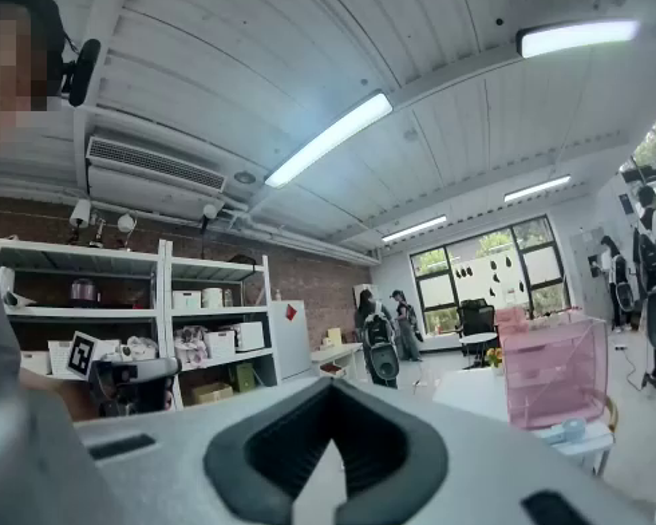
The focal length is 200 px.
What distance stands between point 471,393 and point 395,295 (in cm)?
388.8

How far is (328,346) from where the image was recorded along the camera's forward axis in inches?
133.49

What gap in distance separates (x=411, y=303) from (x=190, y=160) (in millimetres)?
5115

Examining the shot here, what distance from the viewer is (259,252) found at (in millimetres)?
2922

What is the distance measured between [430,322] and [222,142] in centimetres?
536.4

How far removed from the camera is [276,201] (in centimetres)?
269.3

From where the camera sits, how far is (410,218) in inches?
149.81

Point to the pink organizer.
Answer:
[553,372]

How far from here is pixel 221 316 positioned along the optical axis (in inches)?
80.90

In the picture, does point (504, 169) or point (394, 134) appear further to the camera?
point (504, 169)

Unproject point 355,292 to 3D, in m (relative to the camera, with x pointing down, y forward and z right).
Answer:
(0.692, 4.583, 0.628)

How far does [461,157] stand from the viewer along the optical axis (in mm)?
2157

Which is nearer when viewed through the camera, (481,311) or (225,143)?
(225,143)

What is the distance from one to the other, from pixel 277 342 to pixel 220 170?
191.1 cm

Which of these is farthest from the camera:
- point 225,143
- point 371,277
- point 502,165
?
point 371,277

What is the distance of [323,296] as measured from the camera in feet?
12.341

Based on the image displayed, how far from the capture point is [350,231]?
3.837 m

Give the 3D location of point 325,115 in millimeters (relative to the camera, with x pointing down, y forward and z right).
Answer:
(-1279, 1583, -27)
